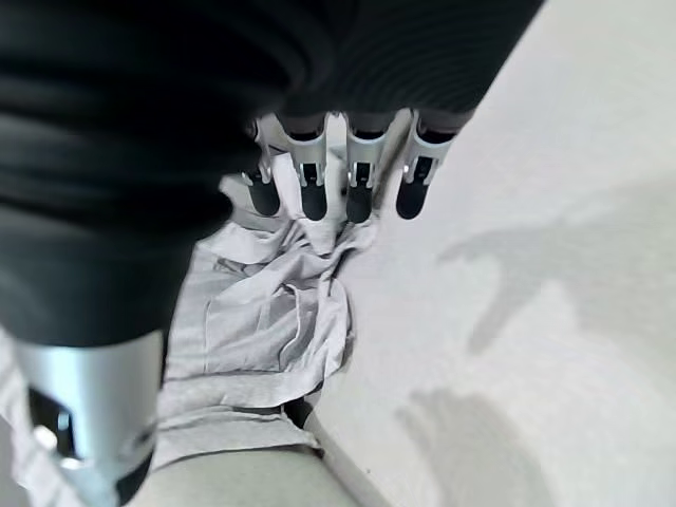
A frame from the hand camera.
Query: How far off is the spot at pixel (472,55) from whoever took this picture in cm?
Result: 7.1 centimeters
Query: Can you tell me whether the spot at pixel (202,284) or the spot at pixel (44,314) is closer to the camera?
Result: the spot at pixel (44,314)
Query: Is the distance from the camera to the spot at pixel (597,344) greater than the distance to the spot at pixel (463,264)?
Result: nope
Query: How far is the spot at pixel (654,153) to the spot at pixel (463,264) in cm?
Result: 14.4 centimeters
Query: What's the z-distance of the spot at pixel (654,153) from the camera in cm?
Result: 21.3 centimeters
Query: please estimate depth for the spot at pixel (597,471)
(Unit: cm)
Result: 20.1 centimeters
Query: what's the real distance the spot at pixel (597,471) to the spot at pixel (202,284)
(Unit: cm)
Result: 47.8 centimeters
